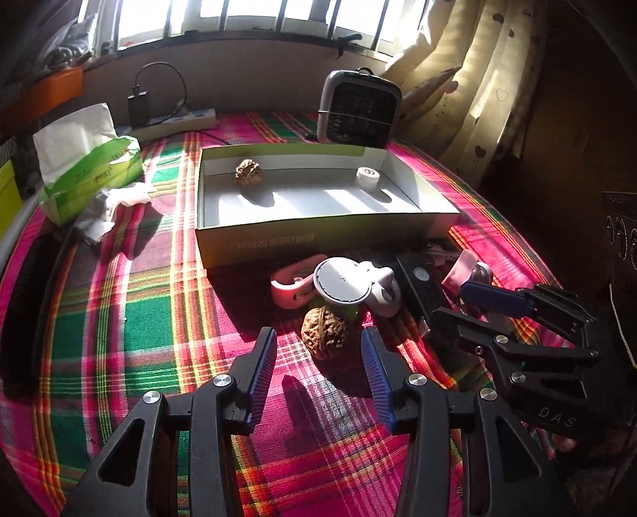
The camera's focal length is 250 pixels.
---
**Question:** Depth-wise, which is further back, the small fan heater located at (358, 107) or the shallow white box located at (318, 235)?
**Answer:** The small fan heater

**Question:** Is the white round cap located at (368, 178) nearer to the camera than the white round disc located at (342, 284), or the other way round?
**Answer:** The white round disc

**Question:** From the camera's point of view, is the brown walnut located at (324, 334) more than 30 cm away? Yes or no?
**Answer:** No

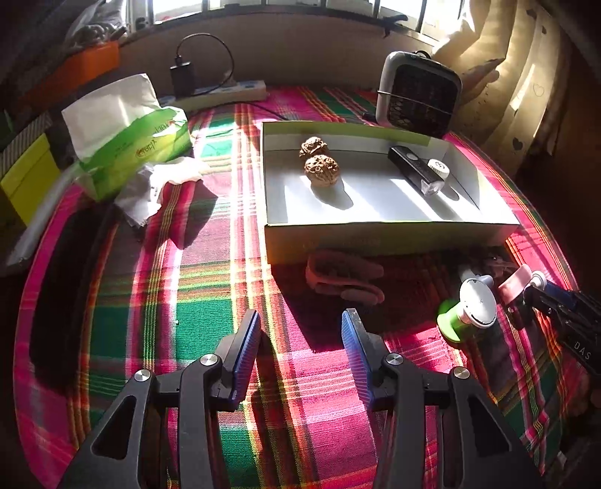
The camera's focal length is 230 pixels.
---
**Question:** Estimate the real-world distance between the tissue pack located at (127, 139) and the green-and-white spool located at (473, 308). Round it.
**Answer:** 34 cm

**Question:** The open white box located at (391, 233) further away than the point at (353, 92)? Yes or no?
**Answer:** No

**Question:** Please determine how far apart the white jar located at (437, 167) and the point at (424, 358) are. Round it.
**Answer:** 20 cm

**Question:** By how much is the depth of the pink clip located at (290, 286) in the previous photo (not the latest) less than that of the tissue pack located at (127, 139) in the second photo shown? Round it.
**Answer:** 4 cm

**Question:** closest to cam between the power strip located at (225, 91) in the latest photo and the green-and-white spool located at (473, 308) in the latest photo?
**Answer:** The green-and-white spool

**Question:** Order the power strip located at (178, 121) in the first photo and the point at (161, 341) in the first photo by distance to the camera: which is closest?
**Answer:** The point at (161, 341) in the first photo

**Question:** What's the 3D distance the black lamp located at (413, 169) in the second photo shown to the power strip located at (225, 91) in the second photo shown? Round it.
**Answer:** 33 cm

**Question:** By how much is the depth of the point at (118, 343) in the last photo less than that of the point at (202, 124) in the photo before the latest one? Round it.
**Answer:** 24 cm

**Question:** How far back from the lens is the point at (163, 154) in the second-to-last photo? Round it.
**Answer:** 28 cm

